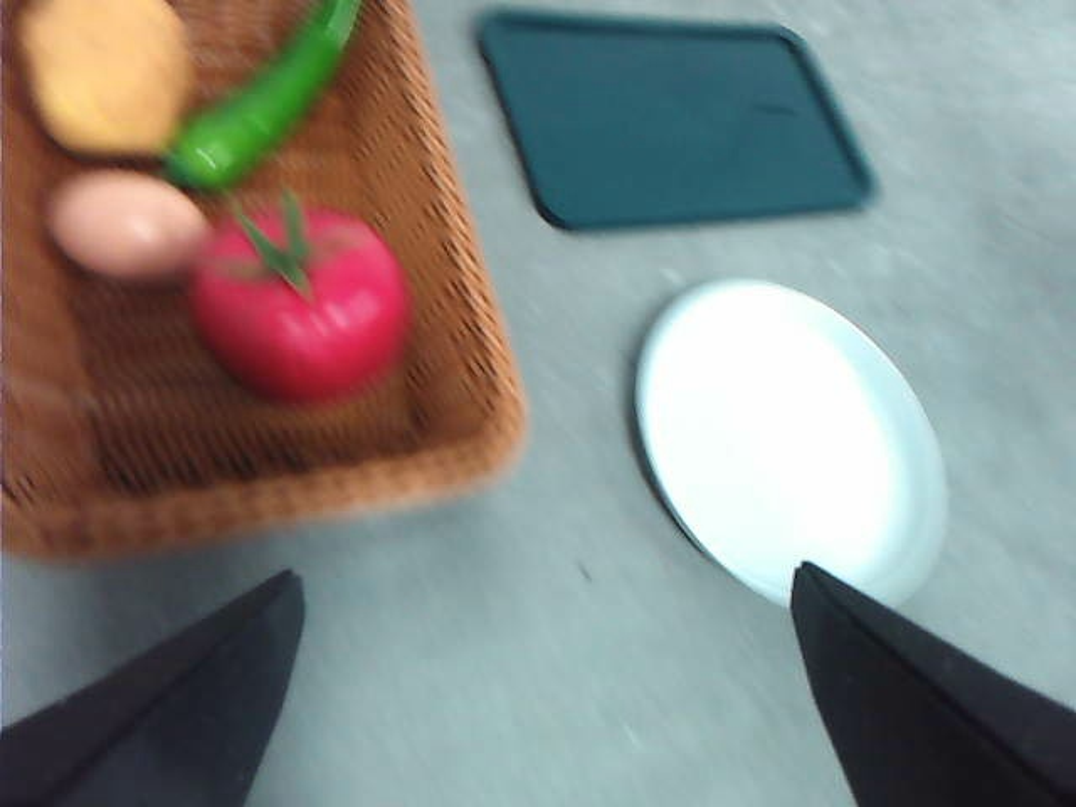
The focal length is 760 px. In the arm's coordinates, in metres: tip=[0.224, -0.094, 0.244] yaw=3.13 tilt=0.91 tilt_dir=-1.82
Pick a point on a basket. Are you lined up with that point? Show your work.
Basket: pixel (456, 320)
Where the gripper would land if lowered straight down: (392, 743)
Offset right in the picture ~ 0.003 m
Offset up in the picture ~ 0.165 m
Picture right, in the arm's axes = (cos(yaw), sin(yaw)) = (cos(3.13), sin(3.13)) = (-1.000, 0.012)
Picture up, in the arm's axes = (-sin(yaw), cos(yaw)) = (-0.012, -1.000)
Move = offset right * picture right + offset up * picture up = 0.003 * (-1.000, 0.012) + 0.165 * (-0.012, -1.000) = (-0.005, -0.165) m
Target = tip + move = (0.224, -0.094) + (-0.005, -0.165) = (0.219, -0.259) m
Length of the move = sqrt((-0.005)**2 + (-0.165)**2) = 0.165 m
Lined up (within 0.02 m)? 0.165 >= 0.02, so no
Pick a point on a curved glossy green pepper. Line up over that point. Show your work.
Curved glossy green pepper: pixel (261, 105)
Where the gripper would land if lowered straight down: (392, 743)
Offset right in the picture ~ -0.096 m
Offset up in the picture ~ 0.265 m
Picture right, in the arm's axes = (cos(yaw), sin(yaw)) = (cos(3.13), sin(3.13)) = (-1.000, 0.012)
Picture up, in the arm's axes = (-sin(yaw), cos(yaw)) = (-0.012, -1.000)
Move = offset right * picture right + offset up * picture up = -0.096 * (-1.000, 0.012) + 0.265 * (-0.012, -1.000) = (0.093, -0.266) m
Target = tip + move = (0.224, -0.094) + (0.093, -0.266) = (0.317, -0.360) m
Length of the move = sqrt(0.093**2 + (-0.266)**2) = 0.282 m
Lined up already (within 0.02 m)? 0.282 >= 0.02, so no
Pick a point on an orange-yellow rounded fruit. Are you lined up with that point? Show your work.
Orange-yellow rounded fruit: pixel (105, 71)
Where the gripper would land if lowered straight down: (392, 743)
Offset right in the picture ~ -0.152 m
Offset up in the picture ~ 0.238 m
Picture right, in the arm's axes = (cos(yaw), sin(yaw)) = (cos(3.13), sin(3.13)) = (-1.000, 0.012)
Picture up, in the arm's axes = (-sin(yaw), cos(yaw)) = (-0.012, -1.000)
Move = offset right * picture right + offset up * picture up = -0.152 * (-1.000, 0.012) + 0.238 * (-0.012, -1.000) = (0.149, -0.240) m
Target = tip + move = (0.224, -0.094) + (0.149, -0.240) = (0.373, -0.334) m
Length of the move = sqrt(0.149**2 + (-0.240)**2) = 0.282 m
Lined up (within 0.02 m)? 0.282 >= 0.02, so no
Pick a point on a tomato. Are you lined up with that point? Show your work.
Tomato: pixel (300, 306)
Where the gripper would land if lowered straight down: (392, 743)
Offset right in the picture ~ -0.060 m
Offset up in the picture ~ 0.138 m
Picture right, in the arm's axes = (cos(yaw), sin(yaw)) = (cos(3.13), sin(3.13)) = (-1.000, 0.012)
Picture up, in the arm's axes = (-sin(yaw), cos(yaw)) = (-0.012, -1.000)
Move = offset right * picture right + offset up * picture up = -0.060 * (-1.000, 0.012) + 0.138 * (-0.012, -1.000) = (0.058, -0.139) m
Target = tip + move = (0.224, -0.094) + (0.058, -0.139) = (0.282, -0.233) m
Length of the move = sqrt(0.058**2 + (-0.139)**2) = 0.151 m
Lined up (within 0.02 m)? 0.151 >= 0.02, so no
